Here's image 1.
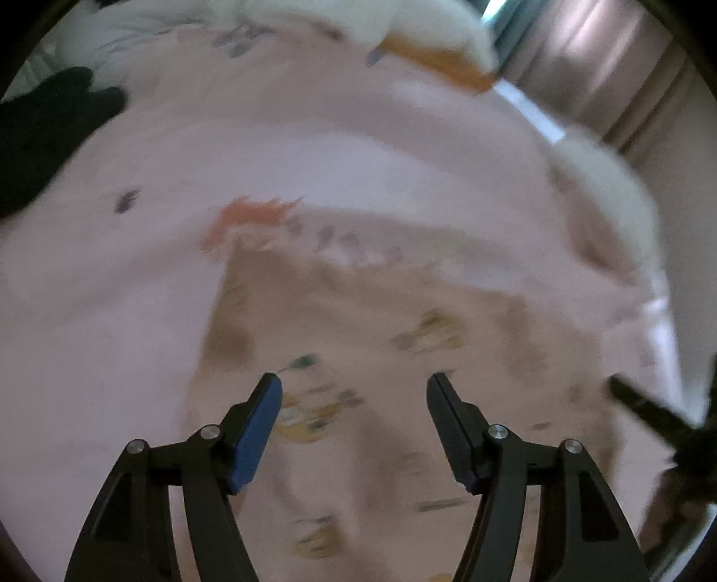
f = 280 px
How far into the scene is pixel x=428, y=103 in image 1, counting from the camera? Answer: approx. 26.6 cm
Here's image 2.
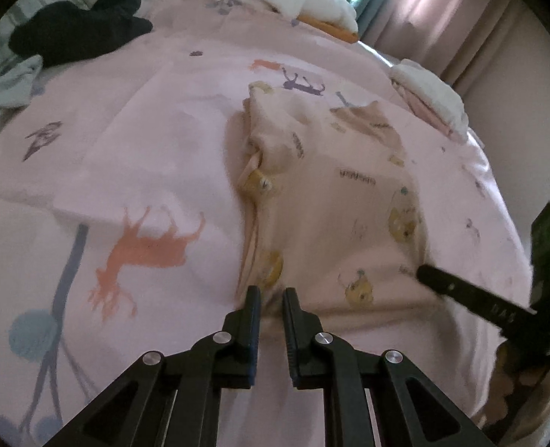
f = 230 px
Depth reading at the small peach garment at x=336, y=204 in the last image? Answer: approx. 14.9 cm
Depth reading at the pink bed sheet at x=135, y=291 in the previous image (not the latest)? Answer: approx. 13.1 cm
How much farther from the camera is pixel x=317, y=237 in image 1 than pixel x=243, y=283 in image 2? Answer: 6.9 cm
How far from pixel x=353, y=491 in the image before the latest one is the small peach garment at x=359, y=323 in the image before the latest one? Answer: approx. 9.5 cm
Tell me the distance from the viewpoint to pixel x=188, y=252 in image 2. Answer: approx. 11.4 cm
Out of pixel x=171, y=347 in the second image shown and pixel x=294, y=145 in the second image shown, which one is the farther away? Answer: pixel x=294, y=145 in the second image shown
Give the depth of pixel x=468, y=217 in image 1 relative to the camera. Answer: approx. 24.5 cm
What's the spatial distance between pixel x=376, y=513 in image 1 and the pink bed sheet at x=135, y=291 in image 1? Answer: approx. 18.9 cm
